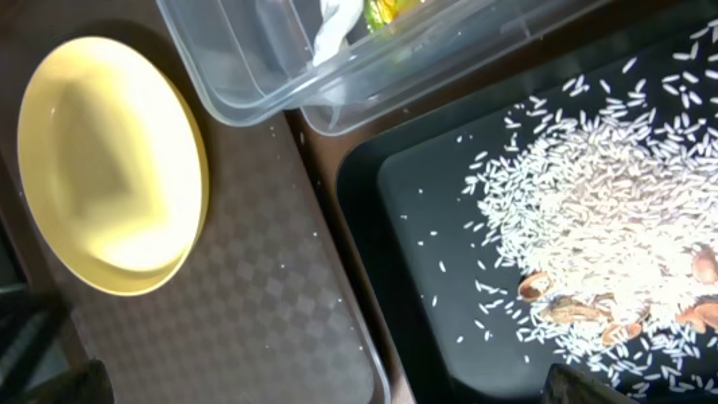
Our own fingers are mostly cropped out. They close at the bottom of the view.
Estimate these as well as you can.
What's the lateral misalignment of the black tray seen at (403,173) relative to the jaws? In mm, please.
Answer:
It comes to 45 millimetres to the right.
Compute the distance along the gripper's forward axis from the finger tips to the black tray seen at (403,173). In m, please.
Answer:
0.165 metres.
